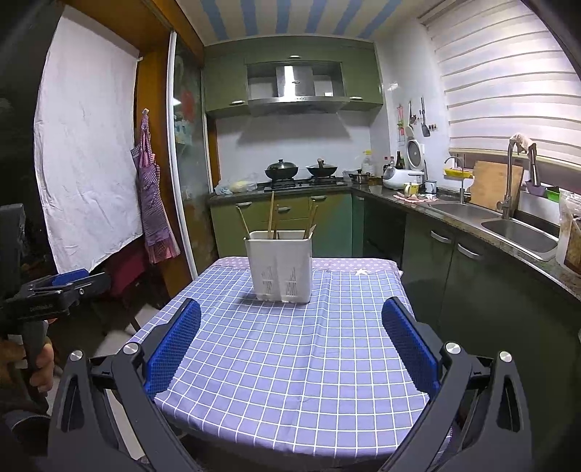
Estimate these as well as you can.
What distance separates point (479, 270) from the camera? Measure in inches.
22.3 inches

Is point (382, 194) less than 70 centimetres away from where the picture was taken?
no

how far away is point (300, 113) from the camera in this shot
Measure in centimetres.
216.3 centimetres

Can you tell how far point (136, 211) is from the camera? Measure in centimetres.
123.4 centimetres

